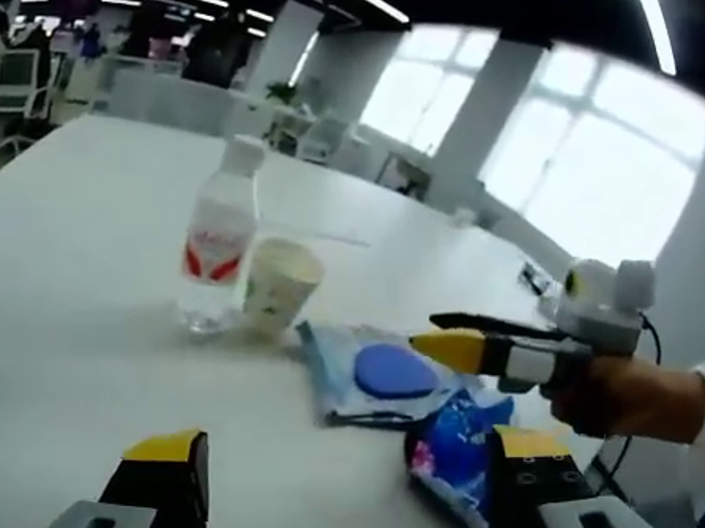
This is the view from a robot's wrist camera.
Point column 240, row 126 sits 2.8m from the camera.
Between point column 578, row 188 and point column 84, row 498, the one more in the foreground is point column 84, row 498.
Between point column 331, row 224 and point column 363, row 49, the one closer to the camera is point column 331, row 224.
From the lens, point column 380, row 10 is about 3.9m away.
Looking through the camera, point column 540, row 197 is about 2.4m away.
